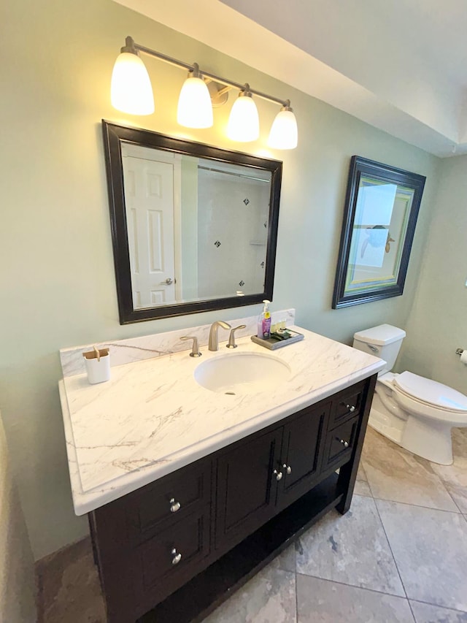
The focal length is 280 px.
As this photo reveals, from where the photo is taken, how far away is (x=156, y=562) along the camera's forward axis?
2.59 ft

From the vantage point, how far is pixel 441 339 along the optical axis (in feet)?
7.79

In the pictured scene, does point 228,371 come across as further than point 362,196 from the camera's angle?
No

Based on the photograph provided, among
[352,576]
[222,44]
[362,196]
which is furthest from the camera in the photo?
[362,196]

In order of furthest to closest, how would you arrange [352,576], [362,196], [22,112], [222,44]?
1. [362,196]
2. [352,576]
3. [222,44]
4. [22,112]

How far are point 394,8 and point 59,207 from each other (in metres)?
1.53

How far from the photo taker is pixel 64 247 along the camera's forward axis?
0.95 meters

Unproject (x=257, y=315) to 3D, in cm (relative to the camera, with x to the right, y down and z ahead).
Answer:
(13, 2, 151)

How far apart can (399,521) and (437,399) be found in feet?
2.44

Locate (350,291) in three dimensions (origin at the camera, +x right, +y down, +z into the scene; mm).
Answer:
(807, -141, 1939)

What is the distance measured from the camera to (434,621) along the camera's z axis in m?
1.06

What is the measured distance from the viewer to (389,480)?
169 centimetres

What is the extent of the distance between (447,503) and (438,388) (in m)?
0.67

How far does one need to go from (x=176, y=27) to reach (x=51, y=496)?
5.89 feet

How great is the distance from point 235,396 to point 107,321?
57 cm

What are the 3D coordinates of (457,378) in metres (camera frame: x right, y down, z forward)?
(1.85, 0.55, 2.32)

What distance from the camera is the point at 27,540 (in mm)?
1094

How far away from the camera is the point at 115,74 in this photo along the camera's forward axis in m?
0.82

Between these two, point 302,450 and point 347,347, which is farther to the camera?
point 347,347

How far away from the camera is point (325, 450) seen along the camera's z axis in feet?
3.91

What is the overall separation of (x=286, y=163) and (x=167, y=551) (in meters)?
1.59

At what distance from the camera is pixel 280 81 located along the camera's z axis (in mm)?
1258

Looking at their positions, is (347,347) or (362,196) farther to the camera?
(362,196)
